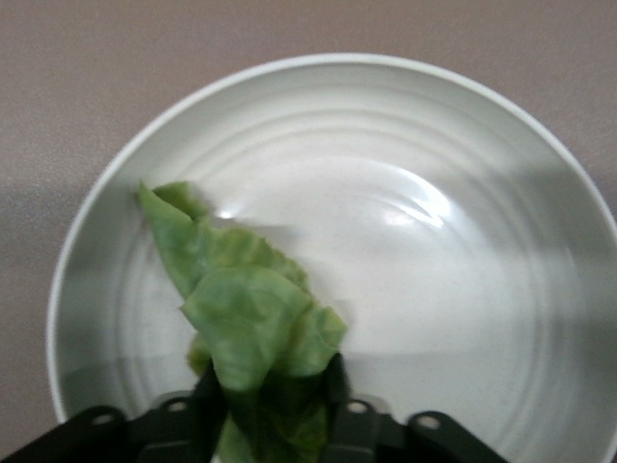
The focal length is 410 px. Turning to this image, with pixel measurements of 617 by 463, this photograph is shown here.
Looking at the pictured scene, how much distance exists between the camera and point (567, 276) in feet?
0.477

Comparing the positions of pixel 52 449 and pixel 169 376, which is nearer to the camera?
pixel 52 449

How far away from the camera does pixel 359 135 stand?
0.475 ft

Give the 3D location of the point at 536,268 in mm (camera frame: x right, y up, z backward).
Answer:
(82, -13, -146)

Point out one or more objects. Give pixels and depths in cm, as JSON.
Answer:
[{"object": "green lettuce", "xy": [243, 302], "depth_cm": 12.8}, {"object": "beige plate", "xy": [436, 293], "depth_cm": 15.6}]

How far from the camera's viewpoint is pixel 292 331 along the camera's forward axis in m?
0.136

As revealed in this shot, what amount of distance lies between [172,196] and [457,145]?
0.334 ft

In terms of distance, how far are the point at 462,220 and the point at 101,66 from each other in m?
0.147

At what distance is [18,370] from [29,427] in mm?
25

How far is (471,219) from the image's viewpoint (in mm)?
149

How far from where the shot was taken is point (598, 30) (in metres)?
0.151

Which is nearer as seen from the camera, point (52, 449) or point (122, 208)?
point (52, 449)

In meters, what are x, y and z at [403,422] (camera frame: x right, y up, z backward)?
(0.038, -0.076, -0.161)

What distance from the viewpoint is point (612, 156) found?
0.511 ft

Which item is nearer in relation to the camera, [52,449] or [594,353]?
[52,449]

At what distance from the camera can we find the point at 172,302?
15.5 centimetres

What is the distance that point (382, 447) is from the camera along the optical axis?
4.19 inches

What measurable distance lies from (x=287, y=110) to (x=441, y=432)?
0.109 metres
